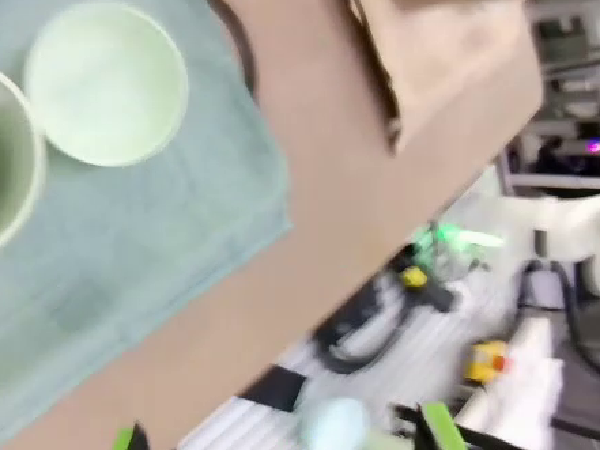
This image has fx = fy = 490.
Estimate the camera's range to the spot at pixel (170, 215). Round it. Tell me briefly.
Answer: Maybe 40 centimeters.
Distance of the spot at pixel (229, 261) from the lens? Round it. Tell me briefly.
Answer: Its depth is about 45 centimeters.
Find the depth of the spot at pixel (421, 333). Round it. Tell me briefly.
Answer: 91 centimeters from the camera.
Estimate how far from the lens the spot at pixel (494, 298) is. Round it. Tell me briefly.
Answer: 111 centimeters or so.
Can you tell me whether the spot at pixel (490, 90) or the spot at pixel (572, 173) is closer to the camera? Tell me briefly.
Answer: The spot at pixel (490, 90) is closer.
